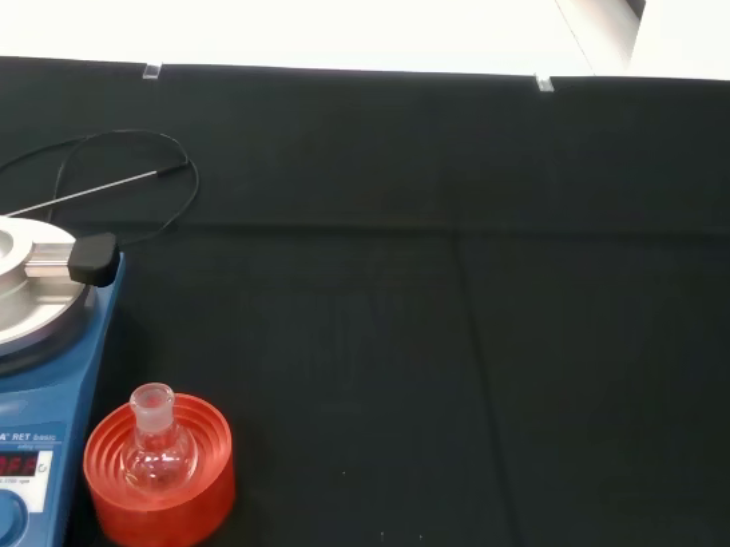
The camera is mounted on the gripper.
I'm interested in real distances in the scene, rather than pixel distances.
how far between point 396,88 and point 165,20
Round it. Say it as you would aloud.
=> one hundred eighty centimetres
Point 609,88 — depth? Round it. Say it as you would aloud.
=> one hundred four centimetres
what depth is point 258,83 at
Round it. Say it as you would aloud.
=> one hundred centimetres
I need to know: is point 498,75 over 170 centimetres from the camera?
=> no
Depth to point 115,419, please. Round it. Say it as you would aloud.
=> fifty-six centimetres
How far apart are point 115,419 and point 258,83 in real space, point to point? Round it. Say it as you would aloud.
=> fifty-five centimetres
Estimate depth: point 165,20. Round it. Say it as you would aloud.
=> two hundred fifty-nine centimetres
point 543,524 further than 80 centimetres from cam
=> no
